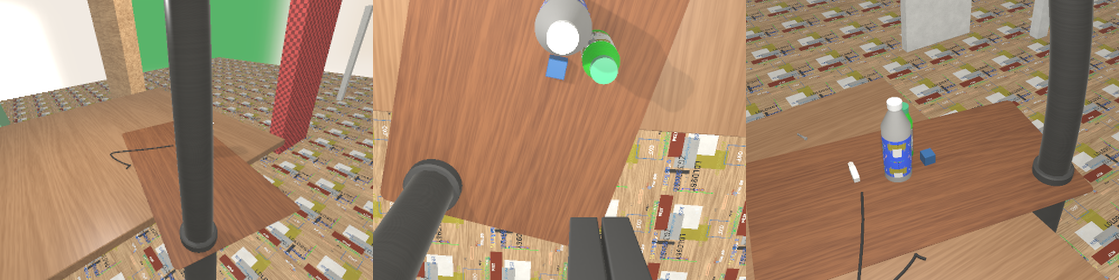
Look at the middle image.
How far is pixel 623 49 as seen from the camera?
56.5cm

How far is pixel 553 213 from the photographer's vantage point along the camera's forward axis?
683 mm

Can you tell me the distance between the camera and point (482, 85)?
59.2 centimetres

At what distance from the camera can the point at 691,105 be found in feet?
1.966

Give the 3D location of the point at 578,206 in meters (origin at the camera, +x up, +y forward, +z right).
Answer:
(-0.109, 0.677, 0.031)

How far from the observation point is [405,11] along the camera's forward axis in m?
0.550

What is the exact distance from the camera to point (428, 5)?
545 mm

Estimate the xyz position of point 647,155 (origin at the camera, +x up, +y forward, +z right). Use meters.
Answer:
(-0.050, 1.375, 0.298)

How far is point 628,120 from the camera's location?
61.0 cm

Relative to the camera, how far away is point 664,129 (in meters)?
0.616

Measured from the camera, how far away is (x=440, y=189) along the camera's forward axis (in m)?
0.605

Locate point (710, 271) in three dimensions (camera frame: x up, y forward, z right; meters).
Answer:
(-0.494, 1.576, 0.571)
